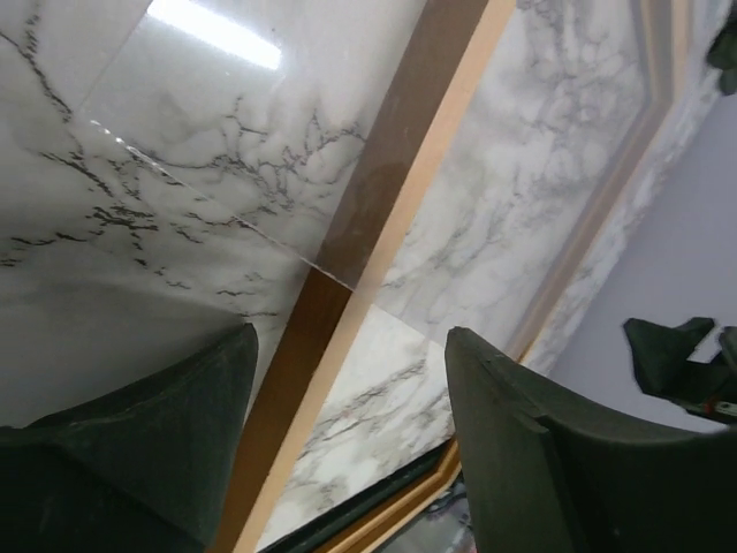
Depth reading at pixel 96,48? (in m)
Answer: 0.081m.
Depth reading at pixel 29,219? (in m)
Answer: 0.087m.
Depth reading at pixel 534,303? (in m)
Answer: 0.423m.
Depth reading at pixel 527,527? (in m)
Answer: 0.076m.
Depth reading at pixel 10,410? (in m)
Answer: 0.103m.
